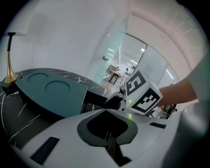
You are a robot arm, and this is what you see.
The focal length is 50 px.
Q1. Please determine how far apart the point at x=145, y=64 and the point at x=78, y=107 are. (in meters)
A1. 2.032 m

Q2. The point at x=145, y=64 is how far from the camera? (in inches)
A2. 52.4 in

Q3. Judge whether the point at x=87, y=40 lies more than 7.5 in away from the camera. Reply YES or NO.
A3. YES

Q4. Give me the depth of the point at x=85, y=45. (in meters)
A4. 0.485 m

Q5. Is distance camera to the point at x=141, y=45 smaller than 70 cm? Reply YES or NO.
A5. NO

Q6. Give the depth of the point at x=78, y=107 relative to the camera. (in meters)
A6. 0.105 m

